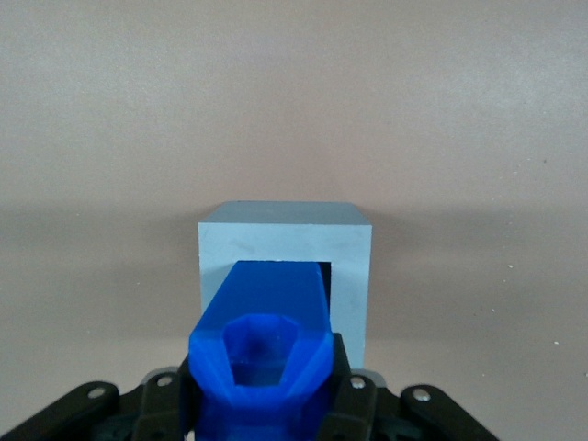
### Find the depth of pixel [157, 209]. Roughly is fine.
26 centimeters

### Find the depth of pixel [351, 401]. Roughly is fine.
10 centimeters

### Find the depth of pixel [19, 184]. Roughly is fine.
26 centimeters

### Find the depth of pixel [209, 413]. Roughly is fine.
11 centimeters

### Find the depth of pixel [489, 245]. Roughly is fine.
27 centimeters

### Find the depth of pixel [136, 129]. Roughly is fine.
25 centimeters

